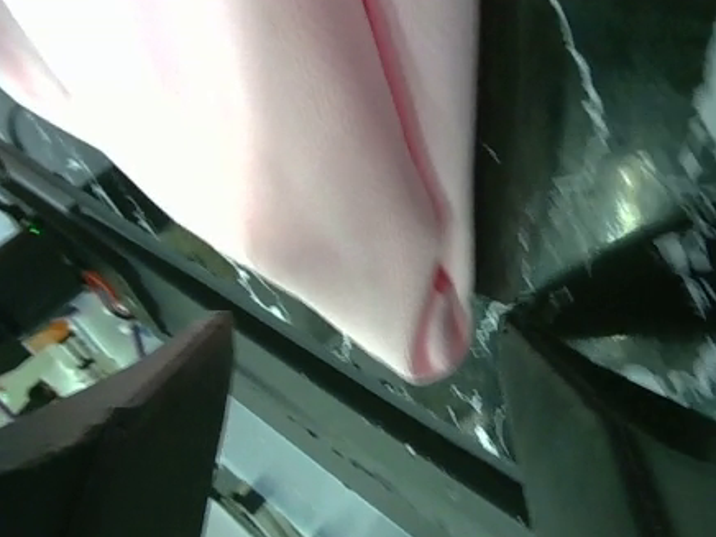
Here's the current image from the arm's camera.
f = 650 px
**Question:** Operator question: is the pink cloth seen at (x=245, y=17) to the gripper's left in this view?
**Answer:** yes

